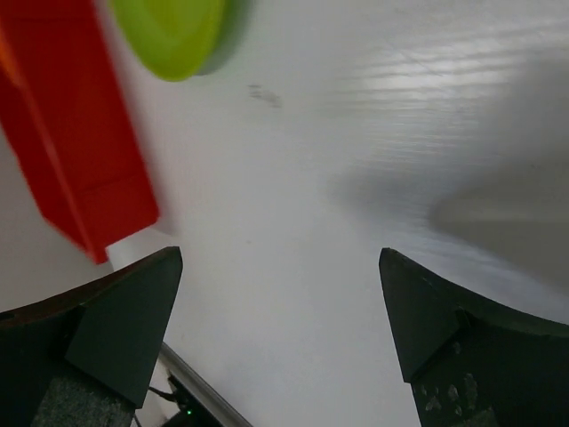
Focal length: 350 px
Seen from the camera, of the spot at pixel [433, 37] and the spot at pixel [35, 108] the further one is the spot at pixel [35, 108].
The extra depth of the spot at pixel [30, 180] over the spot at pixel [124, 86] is 17.9 cm.
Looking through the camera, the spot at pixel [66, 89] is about 29.8 cm away.
